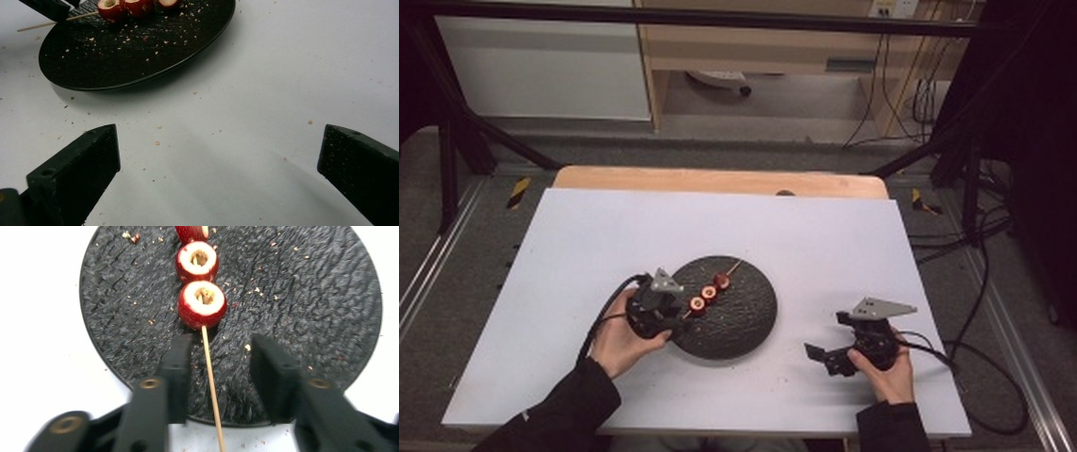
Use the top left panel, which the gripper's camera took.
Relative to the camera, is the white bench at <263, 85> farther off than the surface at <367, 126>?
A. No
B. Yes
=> B
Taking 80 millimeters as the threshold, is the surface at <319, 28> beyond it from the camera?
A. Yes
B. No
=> A
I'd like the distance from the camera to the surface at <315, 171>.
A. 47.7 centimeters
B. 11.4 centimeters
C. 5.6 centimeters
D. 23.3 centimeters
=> B
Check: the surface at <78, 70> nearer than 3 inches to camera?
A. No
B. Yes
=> A
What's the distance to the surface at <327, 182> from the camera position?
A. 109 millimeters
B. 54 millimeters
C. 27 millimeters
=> A
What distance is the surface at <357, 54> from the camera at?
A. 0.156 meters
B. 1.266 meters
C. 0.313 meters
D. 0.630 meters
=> A
